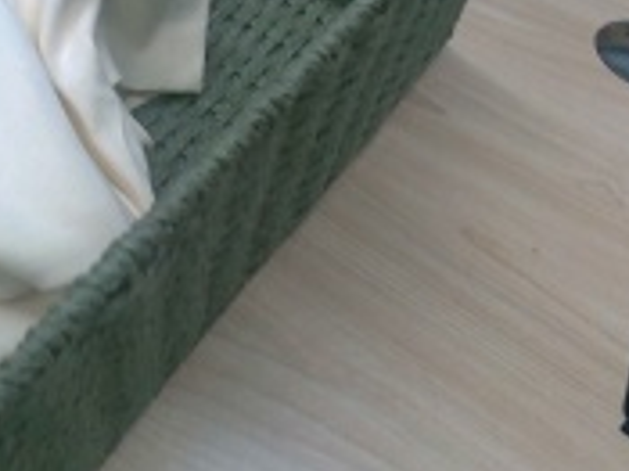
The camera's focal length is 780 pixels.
### Does the spot at (127, 343) appear closer to the camera than the cream cloth located at (19, 91) in this picture?
Yes

### Say the depth of the spot at (418, 210). Tell me briefly.
Roughly 32.9 cm from the viewpoint.

### Depth comparison between the spot at (512, 34) and the spot at (285, 249): which is farther? Tell me briefly.
My answer is the spot at (512, 34).

### how far away is the spot at (584, 325) from the camera in this shot
Tell me briefly.
Looks like 31.4 cm.

### What's the camera's distance to the spot at (472, 361)? Tell me briefly.
The spot at (472, 361) sits about 29.5 cm away.

### Say the depth of the spot at (19, 300). Tell me briefly.
The camera is 23.4 cm from the spot at (19, 300).

### Please determine how far apart the spot at (418, 210) and the cream cloth located at (19, 91) are. Tell me briefly.
Estimated: 16.7 cm.

